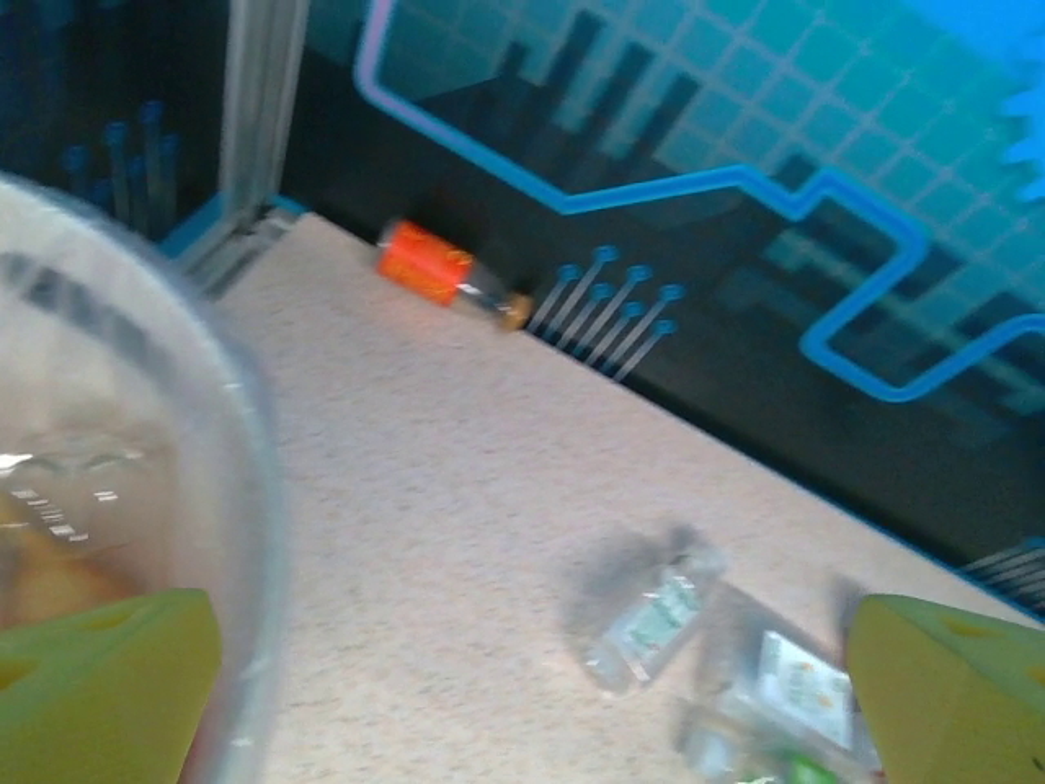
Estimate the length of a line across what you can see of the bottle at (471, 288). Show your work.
True span ~ 15.9 cm
Edges: (380, 239), (526, 318)
Apparent span = sqrt((526 - 380)**2 + (318 - 239)**2) = 166 px
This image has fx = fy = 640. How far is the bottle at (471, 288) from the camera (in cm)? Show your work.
Distance from the camera = focal length * true span / apparent span = 640 * 15.9 / 166 = 61.3 cm
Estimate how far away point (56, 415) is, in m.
0.251
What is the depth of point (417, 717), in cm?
43.0
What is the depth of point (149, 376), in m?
0.223
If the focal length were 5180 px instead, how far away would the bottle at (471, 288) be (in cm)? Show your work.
Distance from the camera = focal length * true span / apparent span = 5180 * 15.9 / 166 = 496.2 cm
